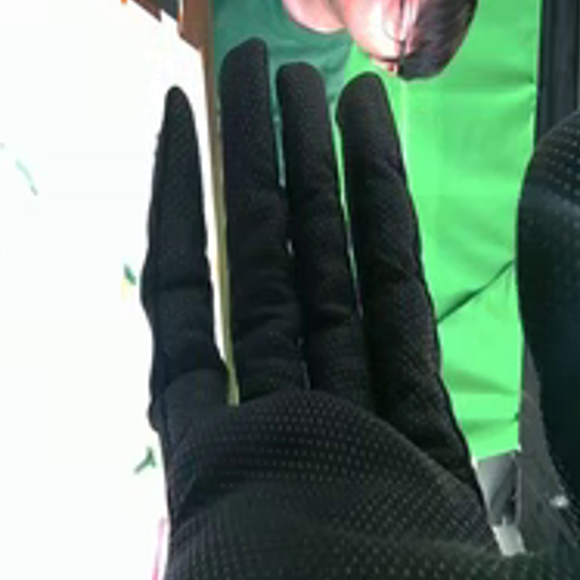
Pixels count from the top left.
[request] Could you estimate how far the spot at (20, 91) is from the camera in centimeters? Round it. Say it as you would aloud.
[reply] sixteen centimetres
[request] Could you estimate how far the spot at (494, 206) is from the camera in centimeters? Round it. Say it as you would aloud.
[reply] ninety-nine centimetres
[request] Could you estimate how far the spot at (17, 258) is from the camera in centimeters? Round it. Say it as you would aloud.
[reply] sixteen centimetres
[request] Could you estimate how far the spot at (113, 206) is from the camera in centimeters? Round it. Say it as you would aloud.
[reply] twenty-two centimetres
